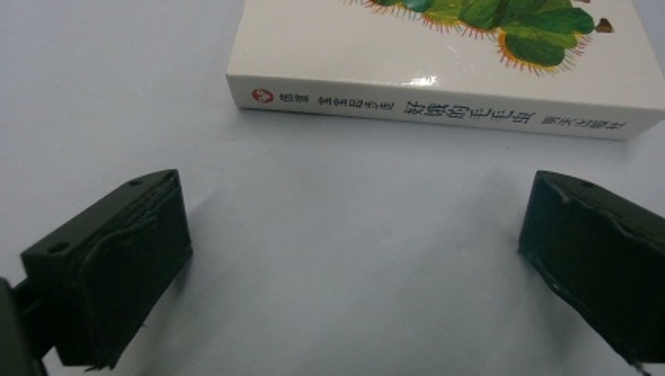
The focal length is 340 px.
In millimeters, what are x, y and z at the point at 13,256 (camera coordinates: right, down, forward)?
(-88, 19, 93)

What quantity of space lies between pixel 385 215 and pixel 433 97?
0.123 ft

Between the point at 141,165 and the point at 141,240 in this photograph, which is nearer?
the point at 141,240

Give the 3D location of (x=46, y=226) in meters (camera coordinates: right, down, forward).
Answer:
(-0.082, 0.011, 0.096)

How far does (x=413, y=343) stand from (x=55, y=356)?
8.3 centimetres

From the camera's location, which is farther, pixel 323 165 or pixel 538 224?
pixel 323 165

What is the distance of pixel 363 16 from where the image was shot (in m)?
0.109

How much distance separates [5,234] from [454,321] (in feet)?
0.414

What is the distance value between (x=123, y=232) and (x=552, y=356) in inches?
4.05

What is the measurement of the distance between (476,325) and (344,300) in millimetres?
35

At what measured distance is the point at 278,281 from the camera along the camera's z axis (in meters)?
0.092

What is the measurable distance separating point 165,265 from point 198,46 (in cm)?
8.6

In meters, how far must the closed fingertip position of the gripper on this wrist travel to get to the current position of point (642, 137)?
0.095

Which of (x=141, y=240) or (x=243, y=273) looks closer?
(x=141, y=240)

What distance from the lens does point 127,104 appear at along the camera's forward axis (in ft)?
0.371

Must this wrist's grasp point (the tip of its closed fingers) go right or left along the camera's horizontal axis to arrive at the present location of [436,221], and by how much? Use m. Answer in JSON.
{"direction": "right", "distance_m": 0.021}

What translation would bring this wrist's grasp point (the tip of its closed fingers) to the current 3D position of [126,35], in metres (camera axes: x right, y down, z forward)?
(-0.086, -0.059, 0.013)

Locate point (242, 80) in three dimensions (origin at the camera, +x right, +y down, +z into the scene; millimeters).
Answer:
(-27, -32, 101)

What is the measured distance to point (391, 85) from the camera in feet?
0.323

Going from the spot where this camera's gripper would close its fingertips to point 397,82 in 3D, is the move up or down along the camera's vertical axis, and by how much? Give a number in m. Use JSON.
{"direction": "up", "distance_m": 0.033}

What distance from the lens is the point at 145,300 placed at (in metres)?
0.066

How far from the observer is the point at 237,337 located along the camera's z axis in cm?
8.6

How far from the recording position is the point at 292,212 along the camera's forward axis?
0.100 meters

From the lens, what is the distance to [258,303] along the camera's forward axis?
0.090 metres

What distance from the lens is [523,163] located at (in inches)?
4.24
